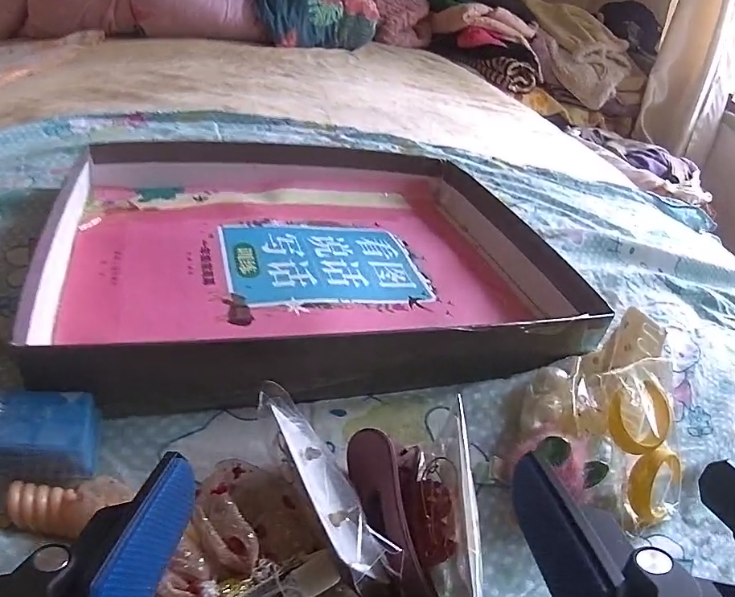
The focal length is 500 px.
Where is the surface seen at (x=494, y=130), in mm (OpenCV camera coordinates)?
(213, -282, 777)

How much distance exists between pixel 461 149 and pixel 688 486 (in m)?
0.51

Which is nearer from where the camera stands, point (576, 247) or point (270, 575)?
point (270, 575)

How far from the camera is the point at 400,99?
792 millimetres

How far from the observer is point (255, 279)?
274 millimetres

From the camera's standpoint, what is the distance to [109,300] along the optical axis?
234mm

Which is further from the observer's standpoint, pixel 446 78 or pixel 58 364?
pixel 446 78

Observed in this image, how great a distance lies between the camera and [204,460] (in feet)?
0.57

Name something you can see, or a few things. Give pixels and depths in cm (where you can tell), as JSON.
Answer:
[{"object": "orange coil tie", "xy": [46, 507]}, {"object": "dark brown barrette", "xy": [416, 587], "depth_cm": 13.0}, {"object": "pink book", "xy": [287, 282], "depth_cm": 27.8}, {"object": "dark tray", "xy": [271, 370]}, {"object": "clear bag", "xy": [460, 467]}]

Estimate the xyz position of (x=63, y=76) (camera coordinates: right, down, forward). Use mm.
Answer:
(-473, -362, 619)

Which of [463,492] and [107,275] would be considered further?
[107,275]

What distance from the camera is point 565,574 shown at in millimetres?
76

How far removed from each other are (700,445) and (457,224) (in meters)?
0.25

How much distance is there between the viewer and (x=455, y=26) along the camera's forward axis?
61.96 inches

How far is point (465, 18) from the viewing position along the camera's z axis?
1.52 m

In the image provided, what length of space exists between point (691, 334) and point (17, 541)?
44.3 centimetres

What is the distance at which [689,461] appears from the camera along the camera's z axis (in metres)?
0.23

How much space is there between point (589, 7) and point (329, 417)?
2.67 m
